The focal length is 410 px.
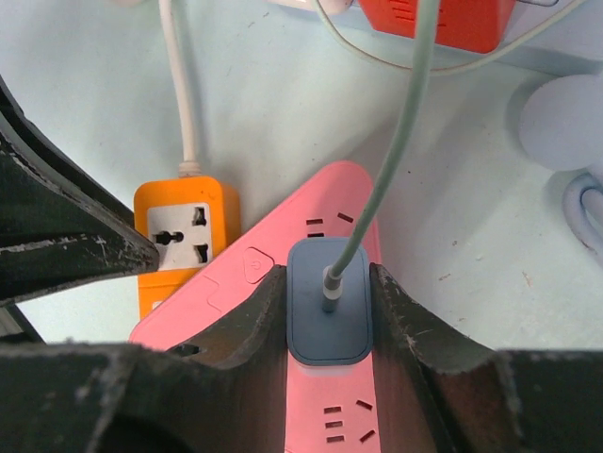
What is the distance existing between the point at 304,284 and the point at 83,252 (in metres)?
0.111

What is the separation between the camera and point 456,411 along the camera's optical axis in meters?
0.051

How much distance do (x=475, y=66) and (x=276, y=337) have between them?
0.508ft

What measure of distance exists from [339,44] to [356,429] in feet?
0.634

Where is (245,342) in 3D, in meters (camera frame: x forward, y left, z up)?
(0.081, 0.011, -0.023)

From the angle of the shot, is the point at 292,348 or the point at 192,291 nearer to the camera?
the point at 292,348

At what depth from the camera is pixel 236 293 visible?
0.181 m

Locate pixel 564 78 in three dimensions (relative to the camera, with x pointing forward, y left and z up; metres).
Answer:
(0.147, -0.101, 0.057)

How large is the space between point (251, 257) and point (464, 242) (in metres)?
0.102

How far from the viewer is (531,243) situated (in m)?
0.179

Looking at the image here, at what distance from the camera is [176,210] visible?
0.715 feet

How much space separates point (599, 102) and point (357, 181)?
0.098 m

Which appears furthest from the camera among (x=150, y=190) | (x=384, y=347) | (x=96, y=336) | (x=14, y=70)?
(x=14, y=70)

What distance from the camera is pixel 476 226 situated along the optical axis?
0.189 metres

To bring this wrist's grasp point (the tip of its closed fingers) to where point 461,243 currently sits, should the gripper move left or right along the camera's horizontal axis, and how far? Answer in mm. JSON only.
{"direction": "right", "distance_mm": 67}

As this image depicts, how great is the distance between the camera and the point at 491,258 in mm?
186

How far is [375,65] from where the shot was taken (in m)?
0.213

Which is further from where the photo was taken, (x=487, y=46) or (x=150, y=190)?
(x=150, y=190)

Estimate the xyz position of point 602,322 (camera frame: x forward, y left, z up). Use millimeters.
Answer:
(166, -132, -42)

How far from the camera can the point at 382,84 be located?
0.692 ft

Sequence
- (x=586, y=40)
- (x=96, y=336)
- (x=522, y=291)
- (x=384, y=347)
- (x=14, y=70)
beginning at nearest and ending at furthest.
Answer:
1. (x=384, y=347)
2. (x=586, y=40)
3. (x=522, y=291)
4. (x=96, y=336)
5. (x=14, y=70)

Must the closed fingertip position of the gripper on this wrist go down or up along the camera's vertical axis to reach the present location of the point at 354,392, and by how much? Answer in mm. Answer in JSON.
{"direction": "down", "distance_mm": 53}

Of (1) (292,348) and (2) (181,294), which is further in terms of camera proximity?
(2) (181,294)

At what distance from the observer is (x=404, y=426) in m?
0.082

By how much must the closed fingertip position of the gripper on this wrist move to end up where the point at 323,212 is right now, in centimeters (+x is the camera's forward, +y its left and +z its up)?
(3.3, 0.1, 2.4)

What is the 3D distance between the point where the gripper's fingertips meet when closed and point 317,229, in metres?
0.037
